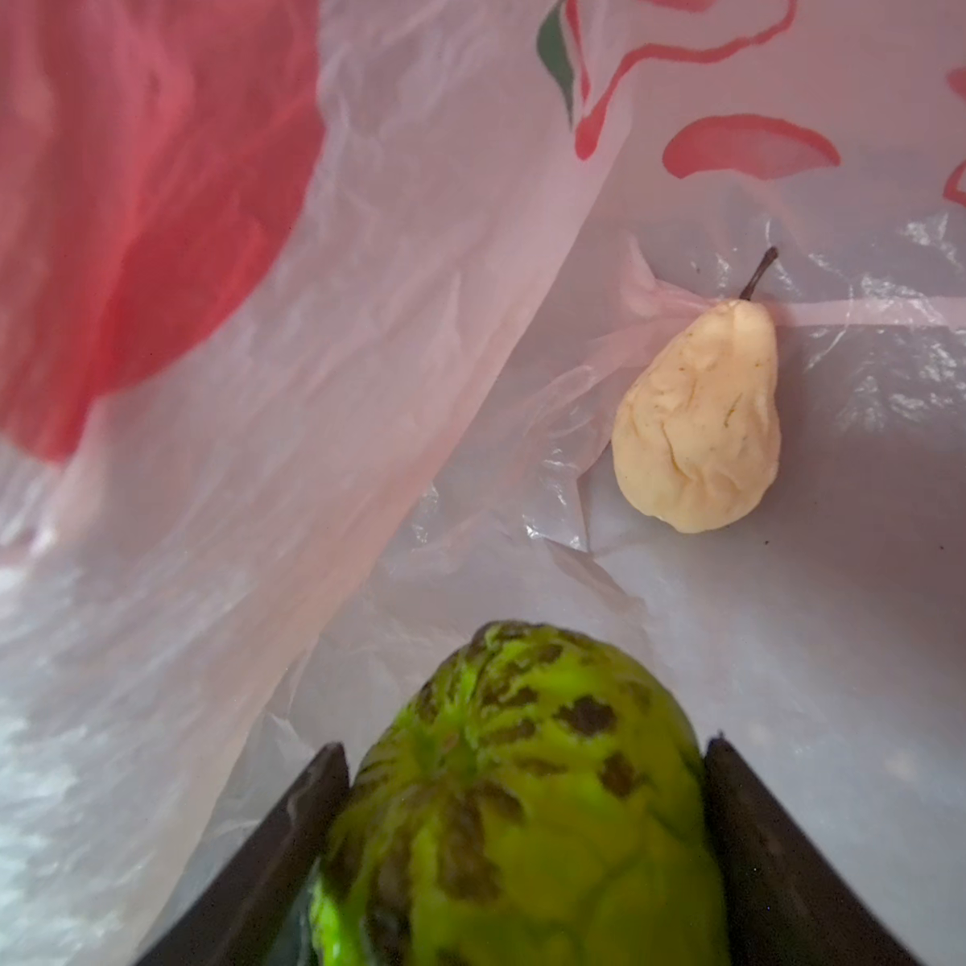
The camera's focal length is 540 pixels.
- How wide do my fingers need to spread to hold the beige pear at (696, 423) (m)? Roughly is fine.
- 0.06 metres
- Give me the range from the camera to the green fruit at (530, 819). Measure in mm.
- 70 millimetres
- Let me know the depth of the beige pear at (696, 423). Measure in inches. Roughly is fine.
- 8 inches
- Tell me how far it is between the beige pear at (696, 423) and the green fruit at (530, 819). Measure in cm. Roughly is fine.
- 17 centimetres
